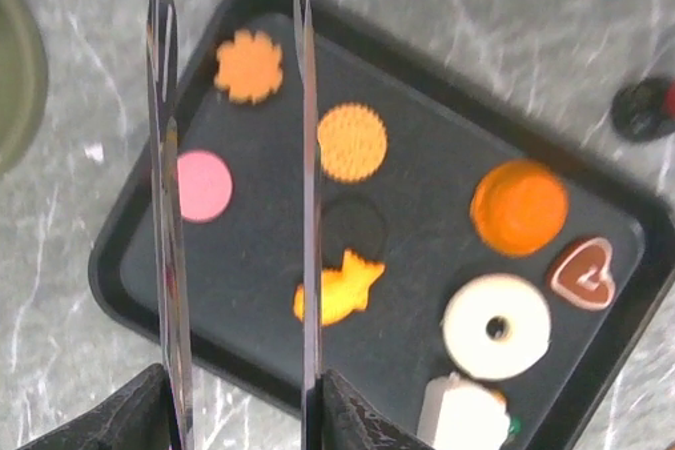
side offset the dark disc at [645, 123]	24.3 centimetres right
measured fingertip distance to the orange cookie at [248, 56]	27.5 centimetres
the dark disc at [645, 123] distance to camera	36.2 centimetres
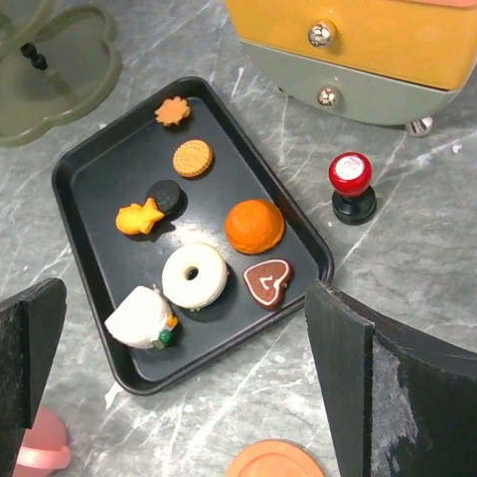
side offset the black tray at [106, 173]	11.9 centimetres left
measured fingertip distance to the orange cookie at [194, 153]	38.4 centimetres
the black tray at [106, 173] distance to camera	56.8 centimetres
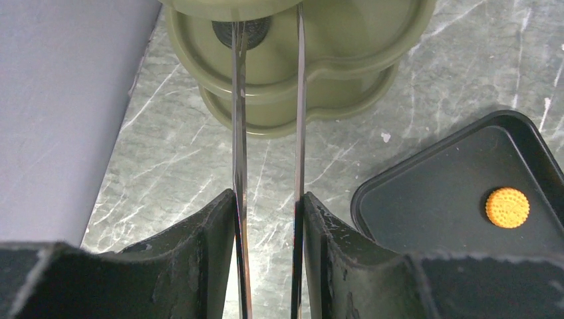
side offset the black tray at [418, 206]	17.5 centimetres right
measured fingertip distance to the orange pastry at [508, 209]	34.1 centimetres
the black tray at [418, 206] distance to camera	35.5 centimetres
